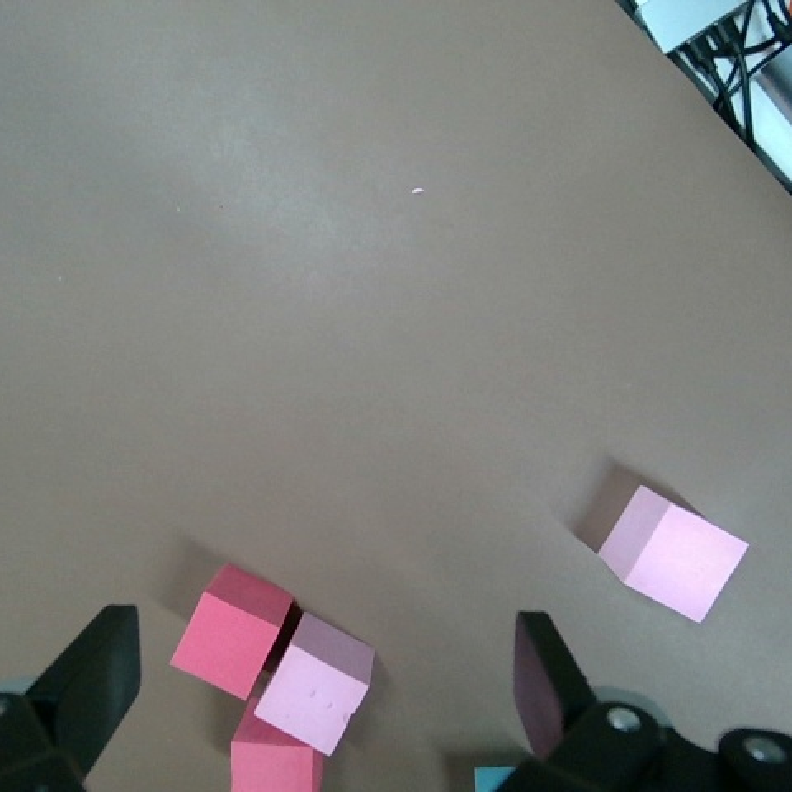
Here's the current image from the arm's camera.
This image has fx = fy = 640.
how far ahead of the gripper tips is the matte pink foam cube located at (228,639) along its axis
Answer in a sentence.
The matte pink foam cube located at (228,639) lies ahead of the gripper tips, along the gripper axis, by 0.270 m.
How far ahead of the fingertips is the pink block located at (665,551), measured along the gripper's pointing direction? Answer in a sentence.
In the gripper's forward direction, the gap from the tips to the pink block located at (665,551) measures 0.255 m.
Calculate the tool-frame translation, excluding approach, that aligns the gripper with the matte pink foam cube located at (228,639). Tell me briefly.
The gripper should go 0.088 m left and 0.127 m down.
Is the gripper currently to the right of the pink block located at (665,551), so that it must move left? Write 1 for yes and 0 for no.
0
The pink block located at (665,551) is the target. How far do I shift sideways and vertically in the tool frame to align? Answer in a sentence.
It's 0.208 m right and 0.060 m down in the gripper's frame.
